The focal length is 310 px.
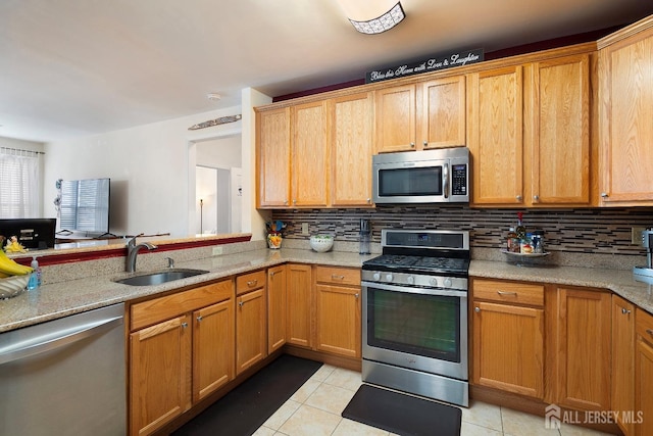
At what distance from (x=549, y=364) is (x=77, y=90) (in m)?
4.75

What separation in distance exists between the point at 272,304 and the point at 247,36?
2032mm

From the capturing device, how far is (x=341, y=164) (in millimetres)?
2740

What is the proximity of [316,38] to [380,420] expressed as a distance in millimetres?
2585

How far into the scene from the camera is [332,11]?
193 centimetres

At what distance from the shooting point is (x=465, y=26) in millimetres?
2082

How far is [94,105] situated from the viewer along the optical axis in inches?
147

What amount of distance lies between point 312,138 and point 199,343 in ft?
6.29

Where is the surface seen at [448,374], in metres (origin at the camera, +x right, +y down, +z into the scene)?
(0.81, 1.04, 2.05)

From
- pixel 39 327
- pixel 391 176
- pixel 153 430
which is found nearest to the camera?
pixel 39 327

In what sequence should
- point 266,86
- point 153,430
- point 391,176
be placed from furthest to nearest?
point 266,86, point 391,176, point 153,430

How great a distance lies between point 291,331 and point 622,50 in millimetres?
2908

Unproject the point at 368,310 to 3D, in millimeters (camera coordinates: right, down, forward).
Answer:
(318, 697, 2311)

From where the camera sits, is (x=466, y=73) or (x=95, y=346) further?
(x=466, y=73)

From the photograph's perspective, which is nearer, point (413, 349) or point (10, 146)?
point (413, 349)

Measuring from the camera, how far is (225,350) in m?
2.05

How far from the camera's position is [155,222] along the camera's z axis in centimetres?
445

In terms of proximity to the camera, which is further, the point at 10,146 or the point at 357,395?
the point at 10,146

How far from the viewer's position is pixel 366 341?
232 cm

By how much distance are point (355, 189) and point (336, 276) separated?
0.77 meters

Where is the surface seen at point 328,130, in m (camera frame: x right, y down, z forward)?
(0.01, -0.80, 2.79)

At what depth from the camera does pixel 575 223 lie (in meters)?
2.23

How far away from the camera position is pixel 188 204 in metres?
4.14
